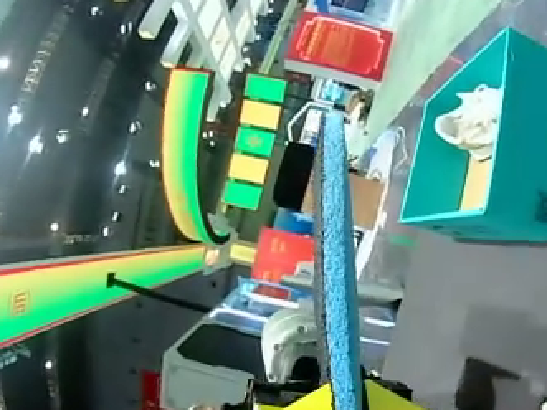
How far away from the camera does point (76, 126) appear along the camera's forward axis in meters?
5.716

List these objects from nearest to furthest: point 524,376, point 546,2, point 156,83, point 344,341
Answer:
point 344,341 < point 524,376 < point 546,2 < point 156,83

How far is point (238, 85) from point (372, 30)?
135.80 inches

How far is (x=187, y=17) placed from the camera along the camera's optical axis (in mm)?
6896

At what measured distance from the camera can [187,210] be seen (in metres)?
8.199

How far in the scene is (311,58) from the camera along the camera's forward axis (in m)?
7.374

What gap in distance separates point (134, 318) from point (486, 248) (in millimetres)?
8167

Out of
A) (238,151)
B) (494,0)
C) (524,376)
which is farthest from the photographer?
(238,151)

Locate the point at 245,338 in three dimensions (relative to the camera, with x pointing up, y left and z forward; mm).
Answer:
(-2454, 596, 6259)

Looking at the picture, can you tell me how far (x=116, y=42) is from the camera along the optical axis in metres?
5.810

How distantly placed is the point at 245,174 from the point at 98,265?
3.864 m

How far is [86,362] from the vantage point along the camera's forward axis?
676.3 centimetres

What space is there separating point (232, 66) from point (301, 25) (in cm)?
212.3

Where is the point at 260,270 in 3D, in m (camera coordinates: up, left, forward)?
(-1.411, 0.307, 7.614)

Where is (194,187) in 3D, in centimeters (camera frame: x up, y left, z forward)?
(43.1, 184.6, 800.5)

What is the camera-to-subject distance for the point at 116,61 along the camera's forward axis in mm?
6027

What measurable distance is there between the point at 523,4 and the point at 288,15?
885.6 cm

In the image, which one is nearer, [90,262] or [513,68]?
[513,68]

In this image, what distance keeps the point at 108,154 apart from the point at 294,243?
4424 millimetres

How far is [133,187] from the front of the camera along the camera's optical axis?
25.253ft

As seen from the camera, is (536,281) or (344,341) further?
(536,281)

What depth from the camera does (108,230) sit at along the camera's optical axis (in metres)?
7.204
